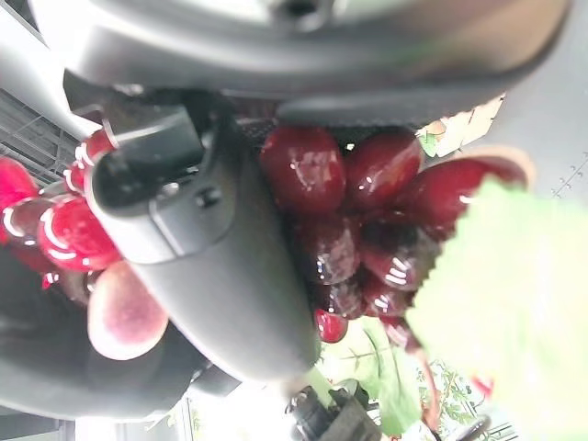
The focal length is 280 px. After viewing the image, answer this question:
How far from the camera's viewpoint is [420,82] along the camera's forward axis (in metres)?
0.050

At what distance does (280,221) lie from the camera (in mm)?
75

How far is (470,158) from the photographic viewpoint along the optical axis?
0.278 ft

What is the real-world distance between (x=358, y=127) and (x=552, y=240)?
0.250 feet

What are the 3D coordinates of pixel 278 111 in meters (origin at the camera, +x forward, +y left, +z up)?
(0.058, 0.003, 0.025)

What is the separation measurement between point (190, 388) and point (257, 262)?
0.121 metres

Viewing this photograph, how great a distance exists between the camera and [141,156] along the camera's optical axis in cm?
5.3

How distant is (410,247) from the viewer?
7.9 cm

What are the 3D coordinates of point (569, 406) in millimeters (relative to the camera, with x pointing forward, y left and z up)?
(103, -106, -68)

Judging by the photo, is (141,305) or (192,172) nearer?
(192,172)

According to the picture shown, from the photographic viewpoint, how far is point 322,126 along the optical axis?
6.4cm

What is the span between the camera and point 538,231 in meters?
0.090

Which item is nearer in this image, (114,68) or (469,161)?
(114,68)

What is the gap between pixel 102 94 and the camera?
0.177ft

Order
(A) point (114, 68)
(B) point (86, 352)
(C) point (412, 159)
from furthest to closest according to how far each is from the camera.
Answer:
(B) point (86, 352)
(C) point (412, 159)
(A) point (114, 68)

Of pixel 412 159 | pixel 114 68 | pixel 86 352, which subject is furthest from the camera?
pixel 86 352

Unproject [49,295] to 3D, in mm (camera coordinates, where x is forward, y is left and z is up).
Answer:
(105, 93, -25)

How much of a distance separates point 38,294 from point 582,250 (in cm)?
18.9

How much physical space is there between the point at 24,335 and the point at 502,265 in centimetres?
16.6

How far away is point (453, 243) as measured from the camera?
0.083 meters

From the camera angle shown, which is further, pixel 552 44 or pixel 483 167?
pixel 483 167

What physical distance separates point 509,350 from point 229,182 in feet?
0.400
